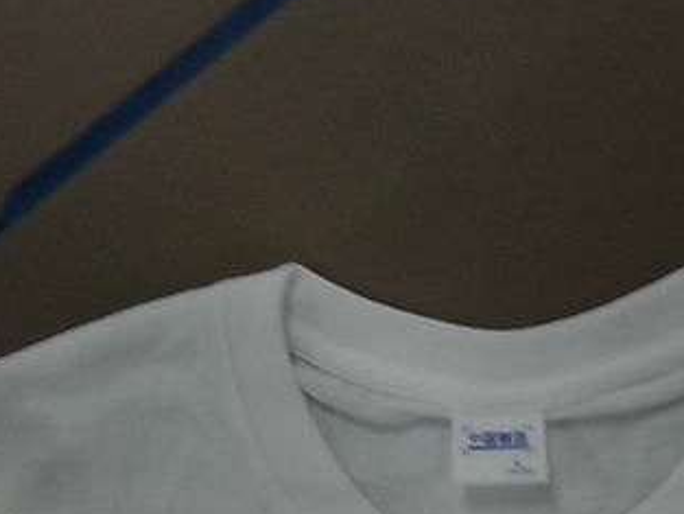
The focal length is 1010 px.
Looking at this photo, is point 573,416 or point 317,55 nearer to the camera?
point 573,416

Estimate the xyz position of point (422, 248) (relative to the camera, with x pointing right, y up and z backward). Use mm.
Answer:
(27, 3, -340)

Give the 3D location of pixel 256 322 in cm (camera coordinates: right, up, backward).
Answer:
(-2.8, -2.2, -33.7)

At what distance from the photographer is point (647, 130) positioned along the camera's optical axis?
33.6 cm

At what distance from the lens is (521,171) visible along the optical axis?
340 mm

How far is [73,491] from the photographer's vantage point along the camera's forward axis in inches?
13.47

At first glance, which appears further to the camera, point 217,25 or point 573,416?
point 217,25

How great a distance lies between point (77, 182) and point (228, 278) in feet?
0.21

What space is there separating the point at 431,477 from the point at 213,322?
8.8 centimetres

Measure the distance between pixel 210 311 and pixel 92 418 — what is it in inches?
2.11

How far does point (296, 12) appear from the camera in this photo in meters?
0.36

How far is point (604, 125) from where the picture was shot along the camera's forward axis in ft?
1.11

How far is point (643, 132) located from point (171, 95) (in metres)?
0.16

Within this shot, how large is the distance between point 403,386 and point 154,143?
0.12m

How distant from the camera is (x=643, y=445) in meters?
0.32

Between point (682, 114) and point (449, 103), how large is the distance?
79mm

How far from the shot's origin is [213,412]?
0.34 meters

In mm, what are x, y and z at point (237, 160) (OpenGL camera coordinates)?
(-35, 32, -355)

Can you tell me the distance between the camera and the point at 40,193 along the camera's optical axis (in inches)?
14.31

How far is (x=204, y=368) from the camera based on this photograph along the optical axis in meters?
0.34

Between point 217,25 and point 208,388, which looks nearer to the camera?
point 208,388
